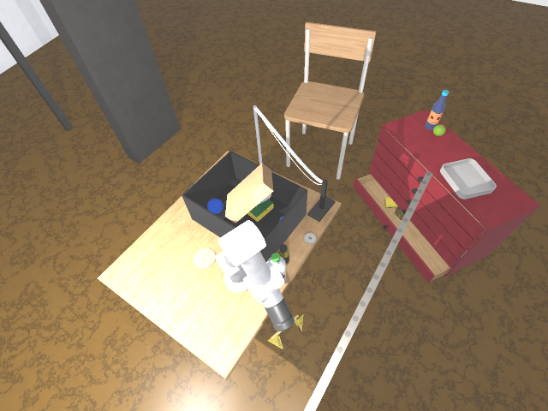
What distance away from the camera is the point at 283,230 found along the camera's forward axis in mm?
1262

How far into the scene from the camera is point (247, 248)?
2.674 feet

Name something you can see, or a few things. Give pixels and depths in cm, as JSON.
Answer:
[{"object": "coaster", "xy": [204, 258], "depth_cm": 130.4}, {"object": "box", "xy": [249, 193], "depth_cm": 117.0}, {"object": "sponge", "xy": [261, 210], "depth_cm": 138.4}]

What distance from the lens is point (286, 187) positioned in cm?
134.3

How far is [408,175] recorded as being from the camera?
1822mm

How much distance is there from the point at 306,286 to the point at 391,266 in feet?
1.708

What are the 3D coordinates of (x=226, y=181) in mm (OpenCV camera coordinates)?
(-220, -113, 1501)

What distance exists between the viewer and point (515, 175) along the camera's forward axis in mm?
2277

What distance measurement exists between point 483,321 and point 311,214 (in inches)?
44.88

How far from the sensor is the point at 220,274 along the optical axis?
1.264 m

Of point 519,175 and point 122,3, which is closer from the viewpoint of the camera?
point 122,3

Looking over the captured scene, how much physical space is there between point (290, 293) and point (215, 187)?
780mm

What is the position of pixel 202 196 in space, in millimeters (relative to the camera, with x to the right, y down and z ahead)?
(-308, -39, 1399)

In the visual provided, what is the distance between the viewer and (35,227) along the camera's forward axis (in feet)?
7.174

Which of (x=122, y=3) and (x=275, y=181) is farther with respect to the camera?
(x=122, y=3)

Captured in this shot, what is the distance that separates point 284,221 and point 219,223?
25.1 cm

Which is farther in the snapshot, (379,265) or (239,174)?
(239,174)

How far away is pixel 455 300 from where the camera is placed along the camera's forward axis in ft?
5.818
